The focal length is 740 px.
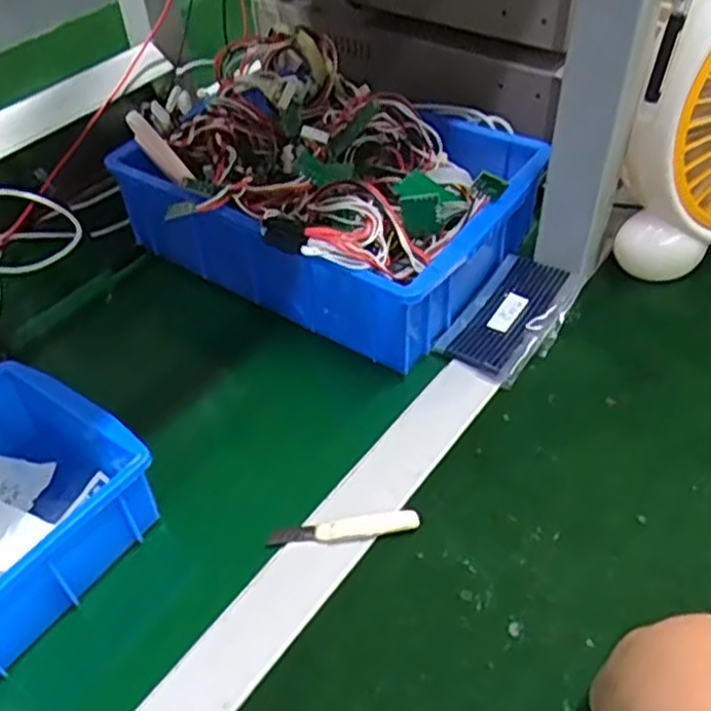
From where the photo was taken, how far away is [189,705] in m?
0.373

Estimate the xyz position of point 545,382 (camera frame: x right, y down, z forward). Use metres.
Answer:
(0.129, 0.018, 0.504)

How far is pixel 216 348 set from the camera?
0.645 meters

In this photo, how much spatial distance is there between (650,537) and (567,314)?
7.04 inches

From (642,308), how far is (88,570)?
0.418 meters

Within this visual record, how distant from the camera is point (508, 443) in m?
0.475

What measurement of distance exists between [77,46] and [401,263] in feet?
2.237

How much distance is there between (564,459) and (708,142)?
0.229 metres

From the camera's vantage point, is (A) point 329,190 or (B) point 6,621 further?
(A) point 329,190

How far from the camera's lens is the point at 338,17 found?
2.189ft

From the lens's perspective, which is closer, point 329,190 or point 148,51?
point 329,190

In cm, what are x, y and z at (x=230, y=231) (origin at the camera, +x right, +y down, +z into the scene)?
(-8.9, -8.8, 52.7)

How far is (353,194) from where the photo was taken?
1.690 ft

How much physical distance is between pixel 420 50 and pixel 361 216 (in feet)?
0.732

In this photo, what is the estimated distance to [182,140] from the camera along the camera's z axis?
1.850ft

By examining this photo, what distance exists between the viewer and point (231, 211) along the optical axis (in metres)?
0.513

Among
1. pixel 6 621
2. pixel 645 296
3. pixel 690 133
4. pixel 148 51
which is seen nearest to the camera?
pixel 6 621

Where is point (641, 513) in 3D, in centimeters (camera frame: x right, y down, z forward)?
(16.9, 9.3, 43.8)

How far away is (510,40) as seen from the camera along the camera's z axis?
0.589 m

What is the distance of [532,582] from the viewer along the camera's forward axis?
1.342 feet

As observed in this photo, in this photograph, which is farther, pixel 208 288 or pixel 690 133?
pixel 208 288

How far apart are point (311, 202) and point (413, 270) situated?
90mm

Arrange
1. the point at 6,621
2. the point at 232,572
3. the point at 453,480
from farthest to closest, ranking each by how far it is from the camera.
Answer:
the point at 232,572, the point at 453,480, the point at 6,621
